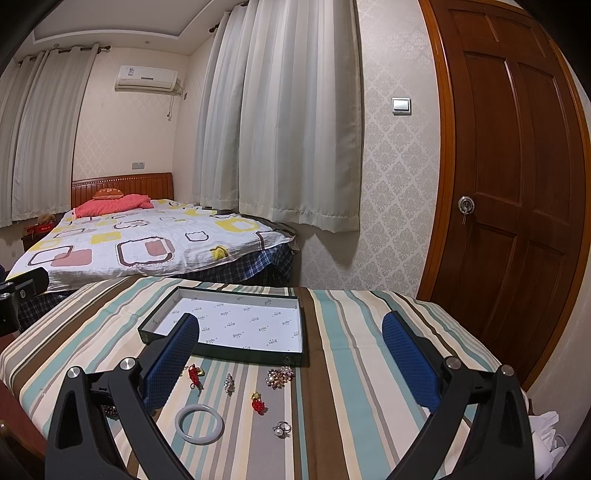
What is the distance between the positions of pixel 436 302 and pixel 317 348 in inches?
26.86

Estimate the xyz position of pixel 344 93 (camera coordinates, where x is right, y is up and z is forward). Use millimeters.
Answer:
(252, 718, 813)

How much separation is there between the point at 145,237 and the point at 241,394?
0.931 m

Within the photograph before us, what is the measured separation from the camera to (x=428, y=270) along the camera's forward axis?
806mm

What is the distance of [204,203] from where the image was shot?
1.718 meters

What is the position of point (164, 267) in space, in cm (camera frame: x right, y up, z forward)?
(-48.9, -5.7, 79.5)

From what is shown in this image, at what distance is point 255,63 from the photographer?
1091mm

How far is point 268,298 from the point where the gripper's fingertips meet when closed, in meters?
0.442

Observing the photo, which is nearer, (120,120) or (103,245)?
(103,245)

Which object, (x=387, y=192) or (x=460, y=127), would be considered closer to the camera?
(x=460, y=127)

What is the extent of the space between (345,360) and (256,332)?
0.643ft

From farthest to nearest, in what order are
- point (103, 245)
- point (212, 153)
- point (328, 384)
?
point (212, 153), point (103, 245), point (328, 384)

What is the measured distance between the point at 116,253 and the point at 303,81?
4.058 feet

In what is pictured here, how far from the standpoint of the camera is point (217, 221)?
4.303 feet

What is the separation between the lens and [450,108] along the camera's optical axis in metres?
0.579

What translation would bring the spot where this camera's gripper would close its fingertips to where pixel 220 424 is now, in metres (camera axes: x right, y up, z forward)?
(-0.096, -0.202, 0.107)

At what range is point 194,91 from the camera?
2.010 metres

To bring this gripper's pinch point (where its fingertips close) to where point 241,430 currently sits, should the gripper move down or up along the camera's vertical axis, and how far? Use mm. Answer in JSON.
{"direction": "down", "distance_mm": 206}

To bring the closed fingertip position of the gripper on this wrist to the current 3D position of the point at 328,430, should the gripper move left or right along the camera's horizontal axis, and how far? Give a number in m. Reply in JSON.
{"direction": "right", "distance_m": 0.055}

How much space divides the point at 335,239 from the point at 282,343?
2.499 ft

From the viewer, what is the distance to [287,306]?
0.565 meters

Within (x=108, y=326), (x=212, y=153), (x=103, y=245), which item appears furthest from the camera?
(x=212, y=153)

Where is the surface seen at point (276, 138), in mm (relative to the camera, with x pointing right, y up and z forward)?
(-61, 598, 1076)

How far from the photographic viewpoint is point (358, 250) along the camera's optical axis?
1.035 metres

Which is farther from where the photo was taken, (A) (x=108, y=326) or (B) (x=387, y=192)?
(B) (x=387, y=192)

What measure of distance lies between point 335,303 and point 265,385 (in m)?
0.324

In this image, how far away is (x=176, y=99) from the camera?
2235 millimetres
